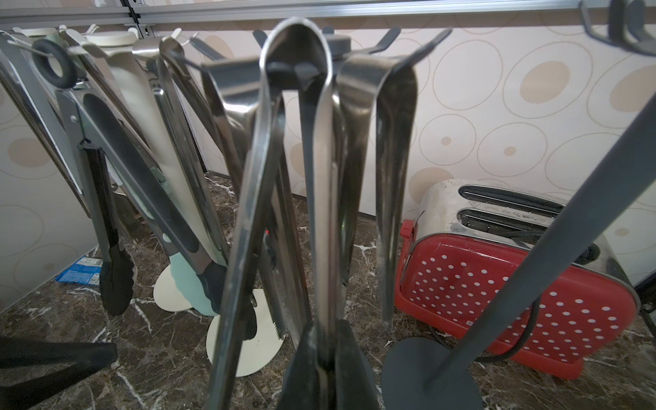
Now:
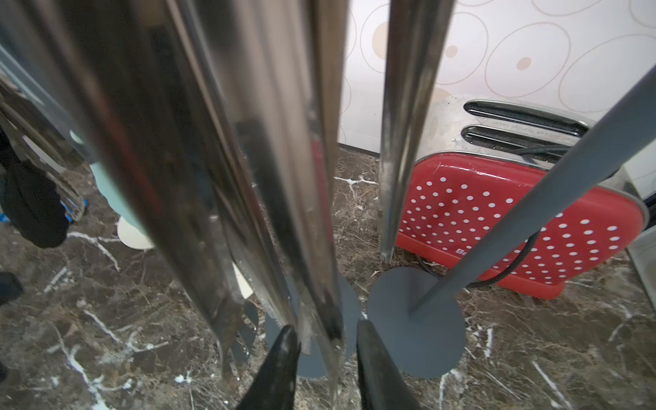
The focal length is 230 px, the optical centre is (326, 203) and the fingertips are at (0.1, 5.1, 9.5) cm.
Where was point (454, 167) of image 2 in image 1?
[453, 246]
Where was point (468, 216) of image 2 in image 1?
[472, 291]
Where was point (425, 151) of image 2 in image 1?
[426, 230]
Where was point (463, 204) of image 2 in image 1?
[465, 279]
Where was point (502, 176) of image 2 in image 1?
[496, 256]
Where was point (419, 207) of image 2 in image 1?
[426, 280]
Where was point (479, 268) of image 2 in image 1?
[484, 342]
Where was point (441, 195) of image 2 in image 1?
[445, 270]
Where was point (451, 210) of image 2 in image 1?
[455, 284]
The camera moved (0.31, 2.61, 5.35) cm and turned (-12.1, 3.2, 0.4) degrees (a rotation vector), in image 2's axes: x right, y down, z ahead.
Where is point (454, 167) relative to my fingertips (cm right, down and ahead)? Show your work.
Same point in image 1: (453, 246)
Lens distortion: small, but non-square pixels can throw off triangulation
Depth ≈ 26.3 cm
Right of the camera ≈ 14.7 cm
Down from the camera ≈ -3.8 cm
Offset = (right, down, depth) - fingertips = (14.7, -3.8, 26.3) - (0.1, 5.1, 9.5) = (14.6, -8.9, 16.8) cm
Would the fingertips close on that exact spot? no
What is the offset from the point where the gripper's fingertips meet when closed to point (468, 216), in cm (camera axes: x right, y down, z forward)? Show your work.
Same point in image 1: (472, 291)
Lens distortion: small
Without the rotation = (472, 291) rotated by (12.1, -3.2, -0.4) degrees = (448, 236)
Disparity in x = 448 - 468 = -20 px
Pixels from centre = 448 - 326 = 122 px
Depth = (focal length × move right - pixels from centre × move ahead) / disparity = (230 × 0.31 - 122 × 5.35) / (-20) = (71.3 - 652.7) / (-20) = -581.4 / (-20) = 29.1 cm
Right of the camera = (x - centre x) × depth / focal length = (468 - 326) × 29.1 / 230 = 18.0 cm
Down from the camera = (y - centre y) × depth / focal length = (216 - 203) × 29.1 / 230 = 1.6 cm
Offset = (right, down, depth) - fingertips = (18.0, 1.6, 29.1) - (0.1, 5.1, 9.5) = (17.9, -3.5, 19.6) cm
Would the fingertips close on that exact spot? no
